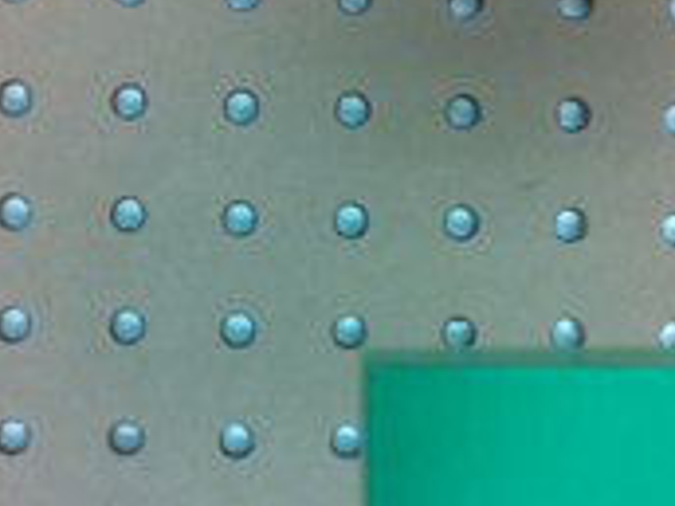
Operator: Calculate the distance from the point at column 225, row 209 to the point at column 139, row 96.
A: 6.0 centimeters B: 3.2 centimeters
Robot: B
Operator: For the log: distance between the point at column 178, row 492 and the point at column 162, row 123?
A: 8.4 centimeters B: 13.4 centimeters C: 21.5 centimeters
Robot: A
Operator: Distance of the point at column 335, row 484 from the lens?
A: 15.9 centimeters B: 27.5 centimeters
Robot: B
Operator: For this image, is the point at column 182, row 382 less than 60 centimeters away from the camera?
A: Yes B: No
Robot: A
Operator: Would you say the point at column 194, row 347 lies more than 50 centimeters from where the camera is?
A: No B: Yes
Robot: A
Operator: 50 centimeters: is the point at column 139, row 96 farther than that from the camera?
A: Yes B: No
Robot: B
